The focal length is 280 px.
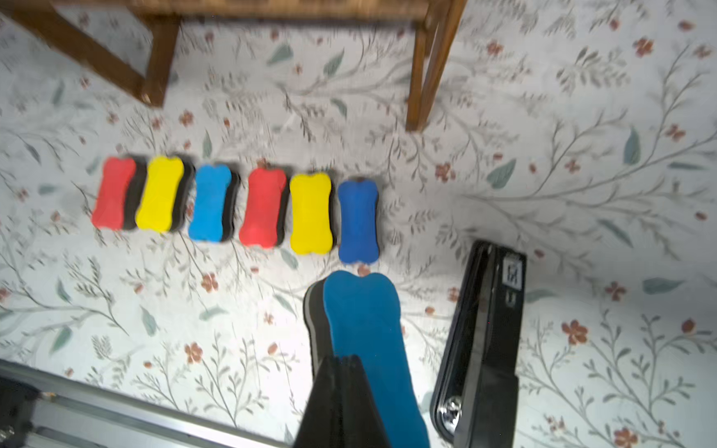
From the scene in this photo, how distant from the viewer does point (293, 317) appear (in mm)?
263

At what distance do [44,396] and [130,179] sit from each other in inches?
9.05

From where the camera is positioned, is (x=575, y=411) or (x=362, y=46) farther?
(x=362, y=46)

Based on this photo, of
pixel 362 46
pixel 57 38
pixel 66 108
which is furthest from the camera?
pixel 66 108

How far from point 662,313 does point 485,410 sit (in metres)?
0.181

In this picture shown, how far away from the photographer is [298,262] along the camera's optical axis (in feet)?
0.880

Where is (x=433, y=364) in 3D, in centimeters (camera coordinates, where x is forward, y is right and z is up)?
(25.2, 6.5, -11.5)

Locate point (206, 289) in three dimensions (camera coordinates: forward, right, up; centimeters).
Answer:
(27.3, -15.4, -6.1)

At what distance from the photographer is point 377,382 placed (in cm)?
9.3

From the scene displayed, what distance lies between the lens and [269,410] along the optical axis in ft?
0.845

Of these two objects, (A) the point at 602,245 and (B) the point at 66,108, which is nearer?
(A) the point at 602,245

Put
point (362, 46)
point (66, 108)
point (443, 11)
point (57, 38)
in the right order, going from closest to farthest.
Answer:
point (443, 11) < point (57, 38) < point (362, 46) < point (66, 108)

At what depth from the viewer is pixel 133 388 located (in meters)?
0.269

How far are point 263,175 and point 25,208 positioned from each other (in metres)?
0.300

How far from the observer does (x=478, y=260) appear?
0.817 ft

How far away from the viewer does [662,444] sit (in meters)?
0.237

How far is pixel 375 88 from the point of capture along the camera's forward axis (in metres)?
0.281

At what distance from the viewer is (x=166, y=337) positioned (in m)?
0.271

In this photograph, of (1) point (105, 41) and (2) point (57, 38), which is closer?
(2) point (57, 38)

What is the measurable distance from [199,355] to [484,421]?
0.251 metres

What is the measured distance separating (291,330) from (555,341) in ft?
0.759

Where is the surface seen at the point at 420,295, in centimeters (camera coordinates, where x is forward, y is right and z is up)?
(25.8, 5.6, -6.0)

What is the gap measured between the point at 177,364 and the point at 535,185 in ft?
1.237
